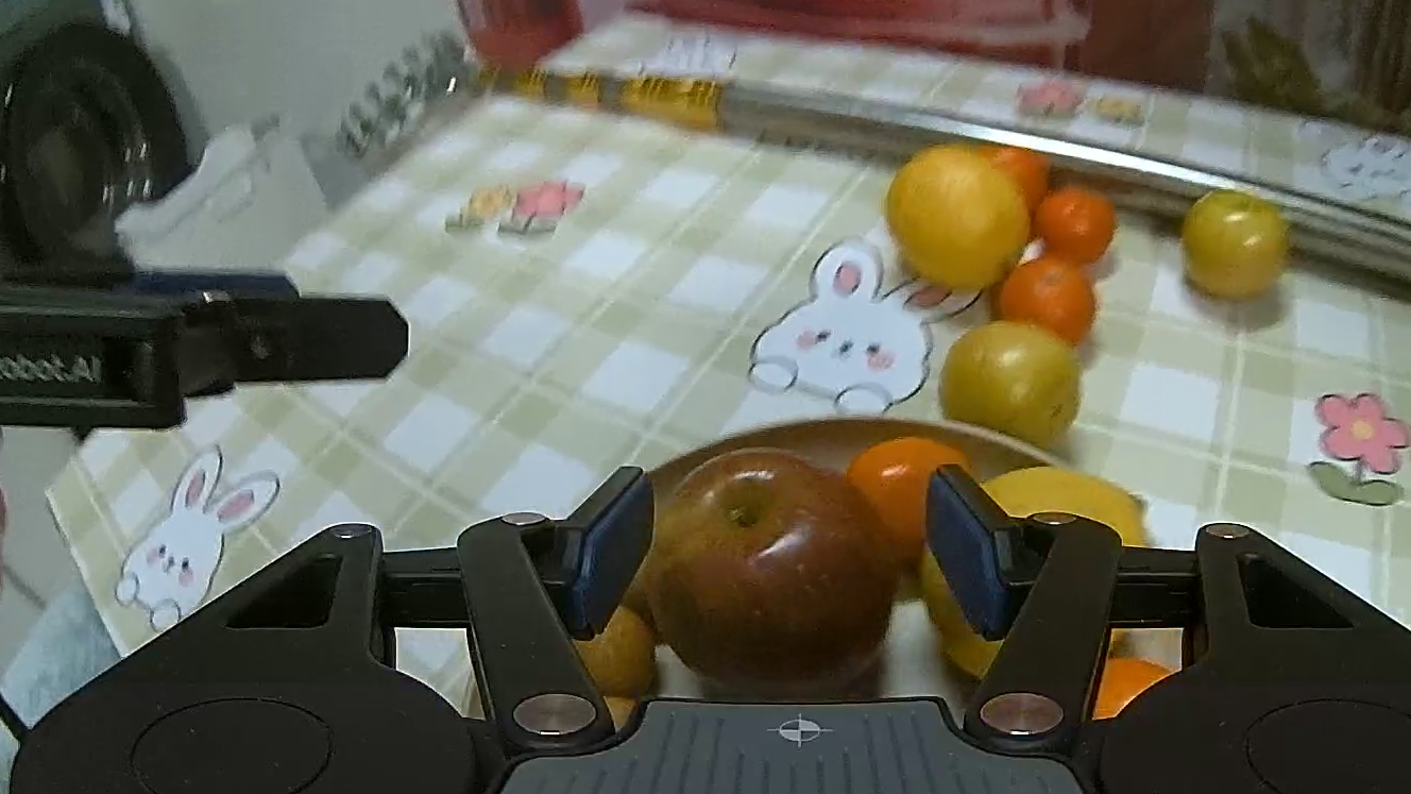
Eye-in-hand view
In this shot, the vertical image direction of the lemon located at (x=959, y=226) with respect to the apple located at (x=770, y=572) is up.
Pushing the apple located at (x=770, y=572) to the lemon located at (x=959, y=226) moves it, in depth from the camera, farther
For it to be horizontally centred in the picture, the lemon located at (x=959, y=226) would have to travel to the left.
